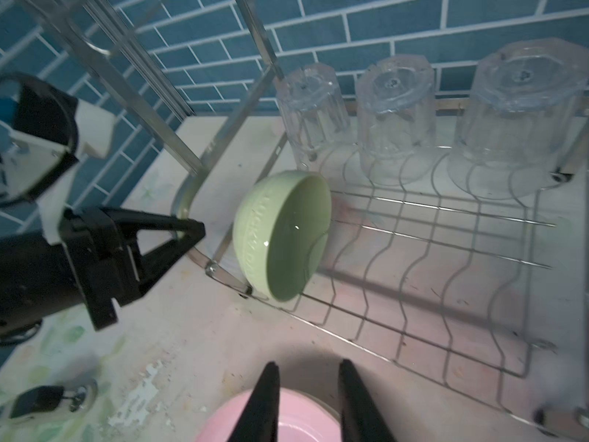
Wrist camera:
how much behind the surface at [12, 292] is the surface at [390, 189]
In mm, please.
approx. 192 millimetres
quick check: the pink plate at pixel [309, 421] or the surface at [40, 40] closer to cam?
the pink plate at pixel [309, 421]
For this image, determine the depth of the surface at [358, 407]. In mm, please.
approx. 67 millimetres
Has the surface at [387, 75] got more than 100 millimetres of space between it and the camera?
yes
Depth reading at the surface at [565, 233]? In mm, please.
approx. 232 millimetres
